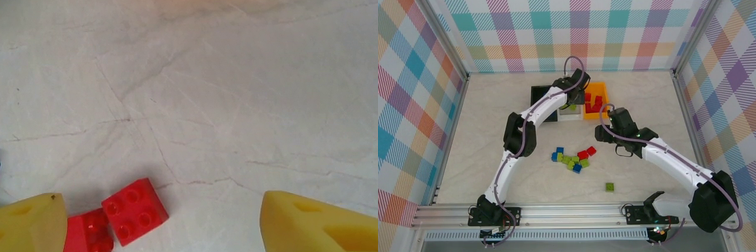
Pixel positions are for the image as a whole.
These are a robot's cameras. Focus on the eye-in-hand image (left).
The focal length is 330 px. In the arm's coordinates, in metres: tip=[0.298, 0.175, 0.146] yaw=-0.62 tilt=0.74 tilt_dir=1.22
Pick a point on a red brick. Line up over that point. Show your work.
Red brick: pixel (135, 210)
Going straight down, the gripper lands at: (209, 186)
Gap right in the picture ≈ -0.047 m
Gap up in the picture ≈ -0.014 m
Picture right, in the arm's axes = (cos(yaw), sin(yaw)) = (cos(-0.62), sin(-0.62)) = (0.814, -0.581)
Picture up, in the arm's axes = (-sin(yaw), cos(yaw)) = (0.581, 0.814)
Move = gap right * picture right + gap up * picture up = -0.047 * (0.814, -0.581) + (-0.014) * (0.581, 0.814) = (-0.046, 0.016) m
Goal = tip + move = (0.298, 0.175) + (-0.046, 0.016) = (0.252, 0.191) m
Distance to move = sqrt((-0.046)^2 + 0.016^2) = 0.049 m
Already lined up (within 0.02 m)? 0.049 >= 0.02, so no
